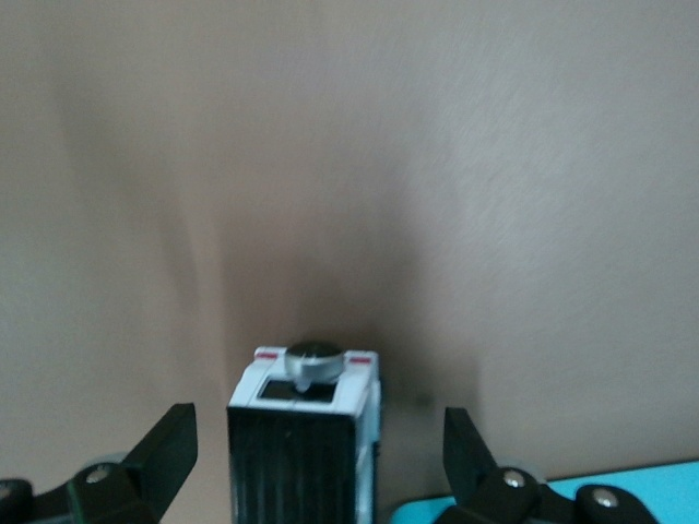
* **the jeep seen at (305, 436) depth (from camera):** 12.4 centimetres
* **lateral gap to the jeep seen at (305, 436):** left 0.3 centimetres
